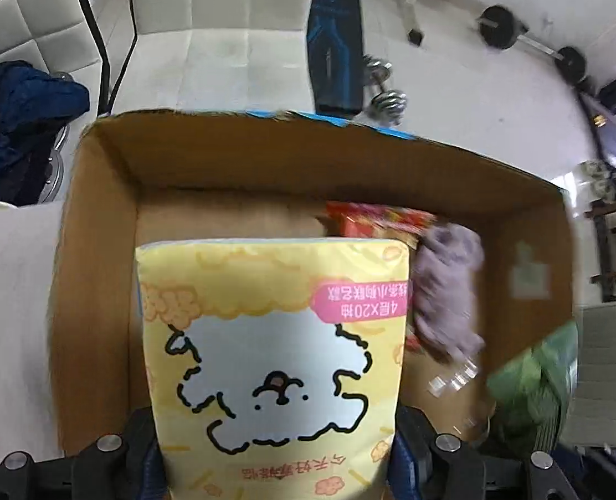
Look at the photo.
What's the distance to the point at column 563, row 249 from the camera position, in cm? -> 20.9 cm
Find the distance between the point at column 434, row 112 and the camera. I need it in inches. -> 48.4 in
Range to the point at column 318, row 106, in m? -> 1.031 m
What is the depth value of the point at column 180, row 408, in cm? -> 6.9 cm
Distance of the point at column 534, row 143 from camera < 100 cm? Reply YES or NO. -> NO
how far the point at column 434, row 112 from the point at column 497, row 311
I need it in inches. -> 46.6 in
